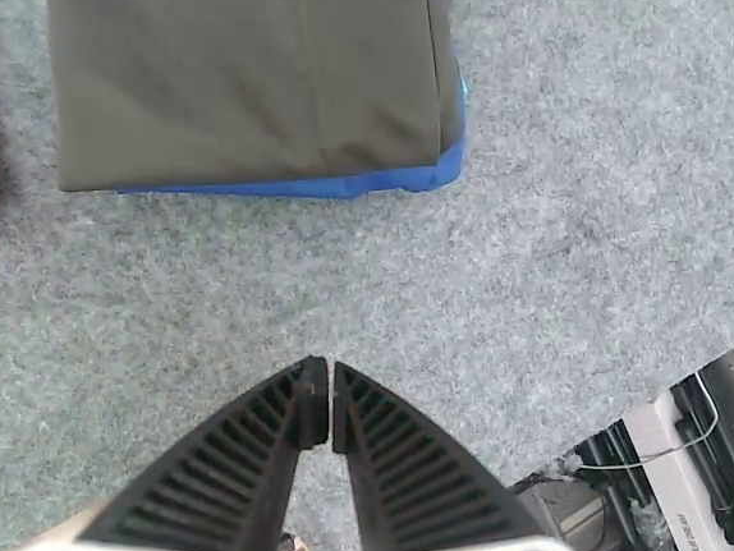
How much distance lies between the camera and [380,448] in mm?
104

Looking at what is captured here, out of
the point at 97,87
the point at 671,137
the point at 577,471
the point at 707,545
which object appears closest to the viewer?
the point at 97,87

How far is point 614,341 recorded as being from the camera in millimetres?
317

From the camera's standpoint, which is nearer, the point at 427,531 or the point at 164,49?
the point at 427,531

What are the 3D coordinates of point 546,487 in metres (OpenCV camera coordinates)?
(0.348, 0.412, 1.115)

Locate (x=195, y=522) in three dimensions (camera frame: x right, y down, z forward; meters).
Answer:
(-0.025, 0.036, 0.083)

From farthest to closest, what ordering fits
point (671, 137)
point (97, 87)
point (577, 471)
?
point (577, 471)
point (671, 137)
point (97, 87)

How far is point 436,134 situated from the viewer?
0.215 m

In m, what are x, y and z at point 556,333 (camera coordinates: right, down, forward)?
(0.102, 0.031, 0.308)

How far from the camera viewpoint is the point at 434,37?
0.210 metres

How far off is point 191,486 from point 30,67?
0.745ft

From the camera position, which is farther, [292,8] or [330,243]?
[330,243]

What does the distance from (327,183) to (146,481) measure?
169 millimetres

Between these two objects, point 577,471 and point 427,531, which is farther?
point 577,471

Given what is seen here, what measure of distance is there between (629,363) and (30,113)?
0.319m

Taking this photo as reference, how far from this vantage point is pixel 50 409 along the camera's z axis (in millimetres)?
249

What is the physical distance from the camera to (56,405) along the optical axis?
0.818 feet

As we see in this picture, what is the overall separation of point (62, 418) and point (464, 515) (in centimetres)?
22.0

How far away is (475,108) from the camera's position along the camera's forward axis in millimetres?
294

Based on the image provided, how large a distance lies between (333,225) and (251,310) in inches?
2.19

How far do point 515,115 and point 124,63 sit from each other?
7.38 inches

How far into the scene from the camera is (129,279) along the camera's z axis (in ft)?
0.837

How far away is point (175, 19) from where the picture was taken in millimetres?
212
